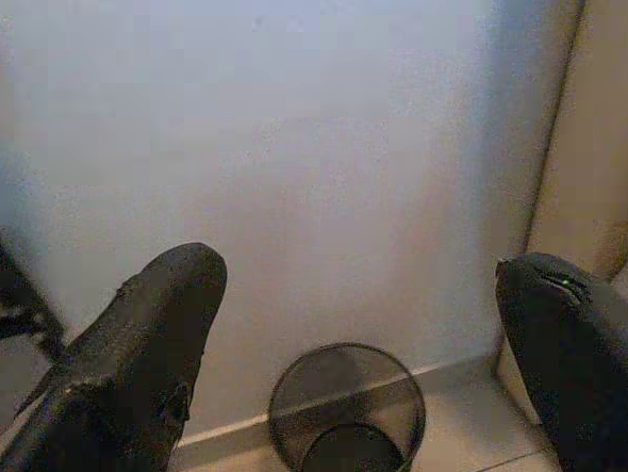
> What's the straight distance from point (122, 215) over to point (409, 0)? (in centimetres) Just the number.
40.1
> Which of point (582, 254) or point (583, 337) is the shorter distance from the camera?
point (583, 337)
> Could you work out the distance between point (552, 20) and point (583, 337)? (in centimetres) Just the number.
56.5
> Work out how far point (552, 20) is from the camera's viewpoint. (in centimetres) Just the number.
50.4
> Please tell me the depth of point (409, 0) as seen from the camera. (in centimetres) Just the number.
45.4
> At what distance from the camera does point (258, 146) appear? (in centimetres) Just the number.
51.0
